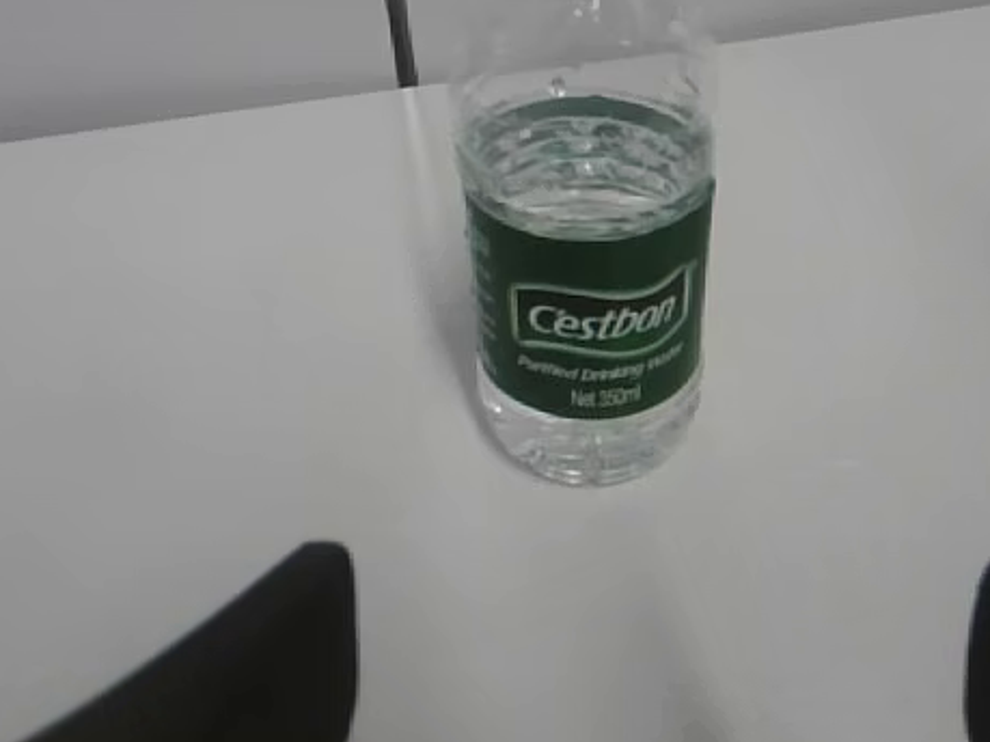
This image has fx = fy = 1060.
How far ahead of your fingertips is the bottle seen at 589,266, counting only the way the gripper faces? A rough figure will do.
11 centimeters
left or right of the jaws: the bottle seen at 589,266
left
